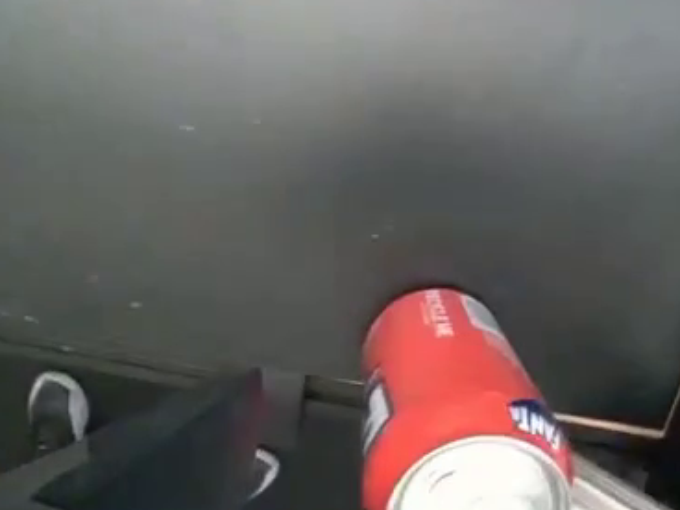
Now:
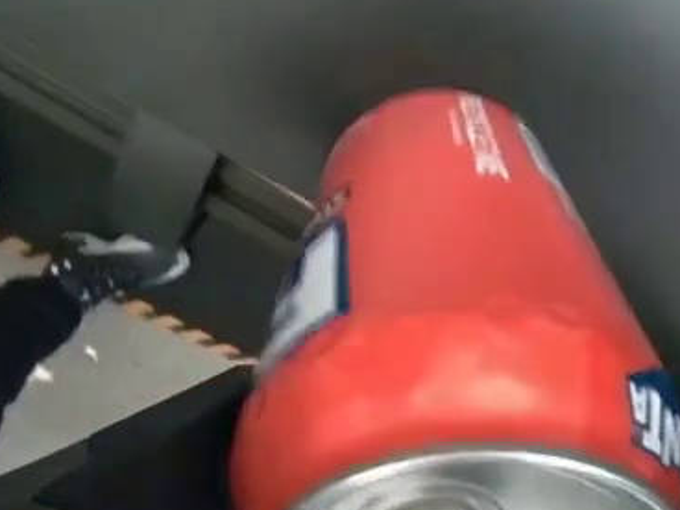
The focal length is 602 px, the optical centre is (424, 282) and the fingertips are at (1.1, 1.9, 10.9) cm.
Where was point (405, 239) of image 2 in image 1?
[412, 381]
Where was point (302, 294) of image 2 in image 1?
[372, 417]
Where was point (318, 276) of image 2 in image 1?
[378, 406]
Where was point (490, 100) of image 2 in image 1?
[444, 289]
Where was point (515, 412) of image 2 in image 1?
[469, 431]
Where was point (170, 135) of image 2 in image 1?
[278, 374]
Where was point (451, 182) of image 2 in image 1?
[426, 344]
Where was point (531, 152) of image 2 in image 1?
[469, 315]
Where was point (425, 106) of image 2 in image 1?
[407, 305]
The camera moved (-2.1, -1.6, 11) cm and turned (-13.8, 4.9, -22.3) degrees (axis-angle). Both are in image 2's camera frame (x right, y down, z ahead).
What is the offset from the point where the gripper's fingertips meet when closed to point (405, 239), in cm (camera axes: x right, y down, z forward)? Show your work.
Same point in image 1: (412, 381)
Lens distortion: small
Without the rotation = (412, 381) rotated by (13.8, -4.9, 22.3) degrees = (353, 217)
Disparity in x = 353 − 405 = -52 px
Pixels from centre = 353 − 424 = -71 px
Depth = (focal length × move right − pixels from centre × move ahead) / disparity = (602 × (-2.1) − (-71) × 11) / (-52) = (-1264.2 − (-781)) / (-52) = -483.2 / (-52) = 9.3 cm
Right of the camera = (x − centre x) × depth / focal length = (405 − 424) × 9.3 / 602 = -0.3 cm
Down from the camera = (y − centre y) × depth / focal length = (239 − 282) × 9.3 / 602 = -0.7 cm
Offset = (right, down, depth) − fingertips = (-0.3, -0.7, 9.3) − (1.1, 1.9, 10.9) = (-1.4, -2.6, -1.6) cm
Would closing now pinch that exact spot? no
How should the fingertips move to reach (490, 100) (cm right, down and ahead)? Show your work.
Same point in image 1: (444, 289)
Lens distortion: small
Without the rotation = (444, 289) rotated by (13.8, -4.9, 22.3) degrees = (418, 142)
Disparity in x = 418 − 490 = -72 px
Pixels from centre = 418 − 424 = -6 px
Depth = (focal length × move right − pixels from centre × move ahead) / disparity = (602 × (-2.1) − (-6) × 11) / (-72) = (-1264.2 − (-66)) / (-72) = -1198.2 / (-72) = 16.6 cm
Right of the camera = (x − centre x) × depth / focal length = (490 − 424) × 16.6 / 602 = 1.8 cm
Down from the camera = (y − centre y) × depth / focal length = (100 − 282) × 16.6 / 602 = -5.0 cm
Offset = (right, down, depth) − fingertips = (1.8, -5.0, 16.6) − (1.1, 1.9, 10.9) = (0.7, -6.9, 5.7) cm
Would closing now pinch that exact spot? no
